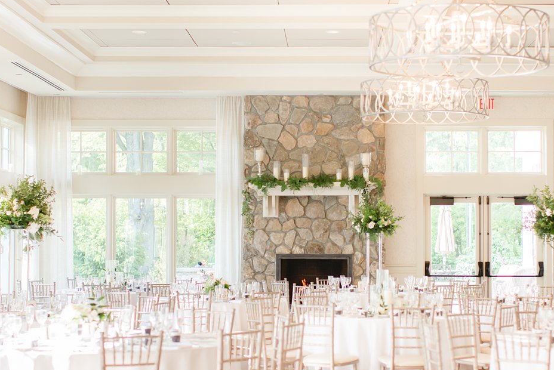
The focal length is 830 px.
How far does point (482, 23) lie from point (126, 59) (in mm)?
8702

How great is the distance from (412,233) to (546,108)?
3.15 metres

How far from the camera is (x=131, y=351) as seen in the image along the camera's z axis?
5448mm

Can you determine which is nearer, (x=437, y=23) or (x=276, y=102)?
(x=437, y=23)

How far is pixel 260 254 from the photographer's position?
14131 mm

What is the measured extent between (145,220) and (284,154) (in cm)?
284

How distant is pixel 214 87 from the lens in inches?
538

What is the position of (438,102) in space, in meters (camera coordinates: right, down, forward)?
(1.61, -0.82, 8.25)

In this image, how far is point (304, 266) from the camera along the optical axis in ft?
46.7

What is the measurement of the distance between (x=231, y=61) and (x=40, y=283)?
4.51 metres

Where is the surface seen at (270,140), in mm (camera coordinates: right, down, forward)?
(-113, -750, 14150)

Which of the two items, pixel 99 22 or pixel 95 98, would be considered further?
pixel 95 98

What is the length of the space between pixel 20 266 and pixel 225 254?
337cm

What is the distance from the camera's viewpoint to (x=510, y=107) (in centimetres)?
1421

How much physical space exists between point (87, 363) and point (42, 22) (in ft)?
21.4

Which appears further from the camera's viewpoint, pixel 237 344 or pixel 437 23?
pixel 237 344

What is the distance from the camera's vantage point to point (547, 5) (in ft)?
34.3

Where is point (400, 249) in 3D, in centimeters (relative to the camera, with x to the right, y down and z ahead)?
(212, 112, 1425)

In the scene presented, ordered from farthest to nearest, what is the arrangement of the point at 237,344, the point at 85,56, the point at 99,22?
the point at 85,56 > the point at 99,22 > the point at 237,344

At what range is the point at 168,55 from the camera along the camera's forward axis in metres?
13.4

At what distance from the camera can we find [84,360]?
5492mm

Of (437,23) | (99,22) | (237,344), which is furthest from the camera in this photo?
(99,22)

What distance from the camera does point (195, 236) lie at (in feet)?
49.0
